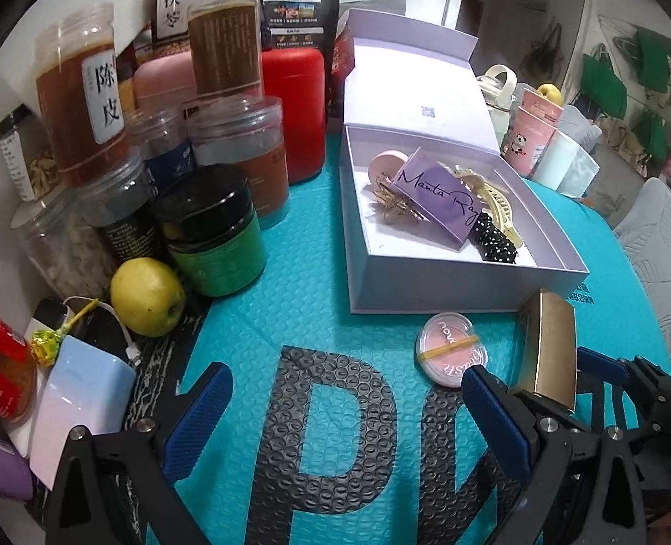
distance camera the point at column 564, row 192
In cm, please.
40.9cm.

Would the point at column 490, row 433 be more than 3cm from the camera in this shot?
Yes.

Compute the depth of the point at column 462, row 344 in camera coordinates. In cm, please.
18.0cm.

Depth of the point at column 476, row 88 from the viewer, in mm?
342mm.

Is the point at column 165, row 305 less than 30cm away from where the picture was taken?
Yes.

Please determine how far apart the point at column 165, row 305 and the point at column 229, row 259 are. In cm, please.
5.5cm.

